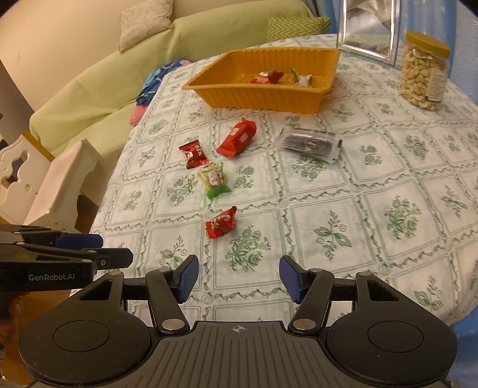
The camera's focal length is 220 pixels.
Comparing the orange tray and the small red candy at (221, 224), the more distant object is the orange tray.
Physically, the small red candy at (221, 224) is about 3.6 centimetres in length.
